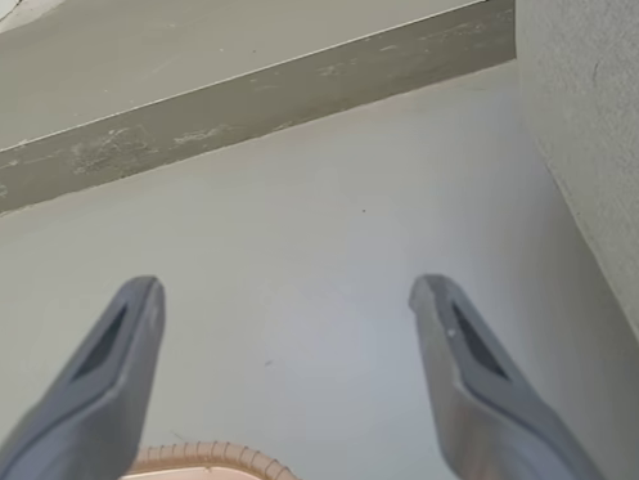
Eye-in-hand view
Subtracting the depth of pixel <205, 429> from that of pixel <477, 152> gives 100 millimetres.
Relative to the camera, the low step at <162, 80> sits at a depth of 597 millimetres.
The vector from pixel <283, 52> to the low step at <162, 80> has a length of 120 millimetres.
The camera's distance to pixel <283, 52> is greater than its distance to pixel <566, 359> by 157 millimetres.
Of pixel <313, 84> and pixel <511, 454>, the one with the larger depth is pixel <313, 84>.
